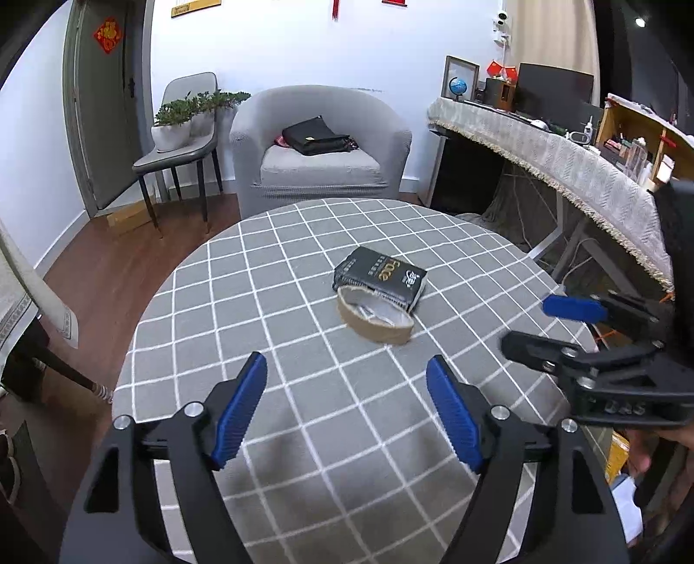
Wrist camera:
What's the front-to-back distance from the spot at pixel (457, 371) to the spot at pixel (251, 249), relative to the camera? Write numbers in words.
nine centimetres
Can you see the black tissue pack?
yes
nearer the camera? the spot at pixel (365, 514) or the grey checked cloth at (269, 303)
the spot at pixel (365, 514)
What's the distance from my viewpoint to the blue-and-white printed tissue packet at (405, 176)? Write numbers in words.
not found
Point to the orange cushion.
no orange cushion visible
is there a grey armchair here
yes
